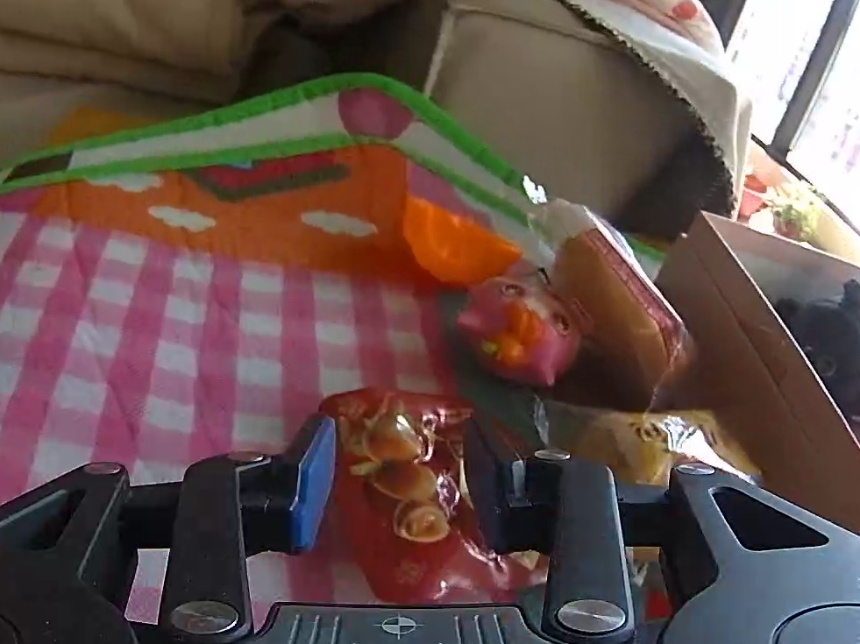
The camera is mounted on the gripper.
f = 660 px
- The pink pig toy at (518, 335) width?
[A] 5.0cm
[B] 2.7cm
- [A] 5.0cm
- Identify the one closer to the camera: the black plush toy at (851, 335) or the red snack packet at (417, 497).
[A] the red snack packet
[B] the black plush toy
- [A] the red snack packet
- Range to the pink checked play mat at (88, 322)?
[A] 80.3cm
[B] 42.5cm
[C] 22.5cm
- [C] 22.5cm
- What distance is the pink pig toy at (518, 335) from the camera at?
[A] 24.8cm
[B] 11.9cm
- [A] 24.8cm
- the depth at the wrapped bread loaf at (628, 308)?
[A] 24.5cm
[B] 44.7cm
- [A] 24.5cm
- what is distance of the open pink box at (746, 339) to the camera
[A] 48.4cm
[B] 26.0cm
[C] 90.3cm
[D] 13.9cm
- [B] 26.0cm
